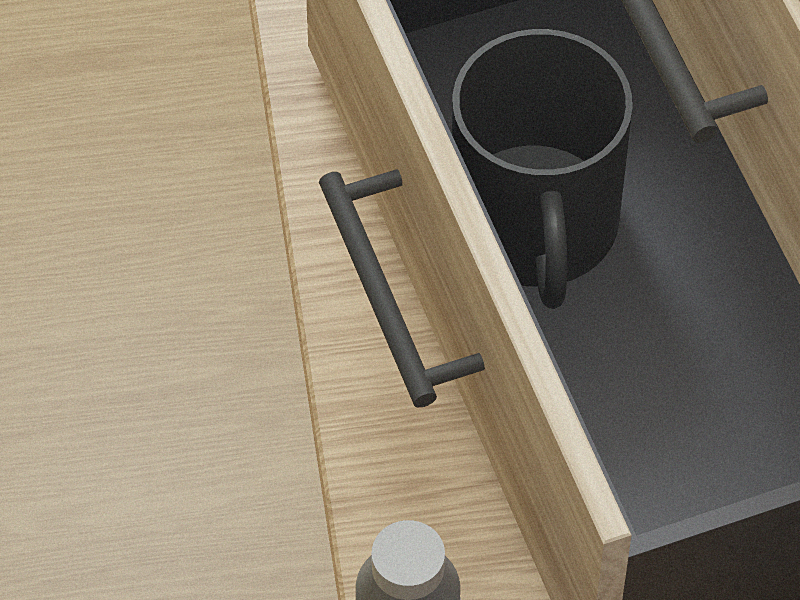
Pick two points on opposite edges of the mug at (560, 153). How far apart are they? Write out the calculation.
True span ≈ 11.7 cm
Opposite edges: (506, 35), (606, 253)
Span in the image = √((606 − 506)² + (253 − 35)²) = 240 px
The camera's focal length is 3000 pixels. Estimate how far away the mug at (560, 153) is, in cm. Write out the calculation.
Depth = focal length × true span / span in the image = 3000 × 11.7 / 240 = 146.2 cm
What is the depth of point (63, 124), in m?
2.510
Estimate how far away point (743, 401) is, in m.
1.372
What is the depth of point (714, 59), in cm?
125.8
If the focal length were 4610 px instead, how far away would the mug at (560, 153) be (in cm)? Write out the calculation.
Depth = focal length × true span / span in the image = 4610 × 11.7 / 240 = 224.7 cm
